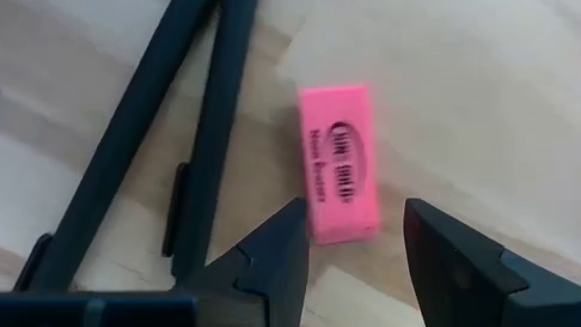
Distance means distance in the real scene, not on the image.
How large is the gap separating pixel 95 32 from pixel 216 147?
1.86 inches

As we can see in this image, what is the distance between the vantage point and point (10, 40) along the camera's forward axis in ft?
0.376

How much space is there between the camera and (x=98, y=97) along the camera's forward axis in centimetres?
11.8

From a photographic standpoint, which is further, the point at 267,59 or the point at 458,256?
the point at 267,59

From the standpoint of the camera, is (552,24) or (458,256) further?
(552,24)

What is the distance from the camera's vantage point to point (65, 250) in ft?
0.403

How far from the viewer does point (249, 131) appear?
121 millimetres

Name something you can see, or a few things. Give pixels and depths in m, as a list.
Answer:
- pink eraser (337,162): 0.119 m

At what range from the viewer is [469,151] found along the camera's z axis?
0.405 ft

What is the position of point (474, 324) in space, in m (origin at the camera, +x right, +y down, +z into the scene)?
(0.032, 0.028, 0.066)

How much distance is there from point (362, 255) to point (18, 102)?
0.114 metres

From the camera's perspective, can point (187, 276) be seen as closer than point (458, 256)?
No

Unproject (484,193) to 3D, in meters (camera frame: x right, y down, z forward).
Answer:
(0.066, 0.010, 0.127)

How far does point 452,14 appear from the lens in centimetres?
11.5

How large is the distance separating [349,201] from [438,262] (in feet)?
0.145

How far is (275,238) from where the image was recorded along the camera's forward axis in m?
0.079

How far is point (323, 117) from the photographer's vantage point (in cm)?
11.6

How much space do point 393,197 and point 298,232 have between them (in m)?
0.053
